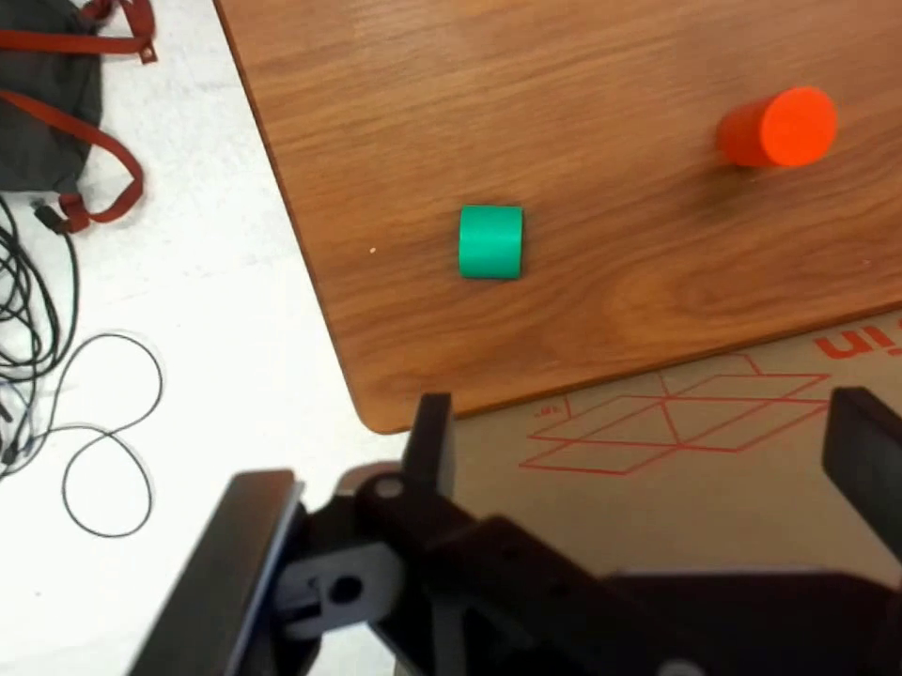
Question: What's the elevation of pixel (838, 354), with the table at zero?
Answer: It's 1.5 centimetres up.

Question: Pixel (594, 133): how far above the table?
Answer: Its height is 0.0 centimetres.

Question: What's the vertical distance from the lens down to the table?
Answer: The camera is at 34.4 centimetres.

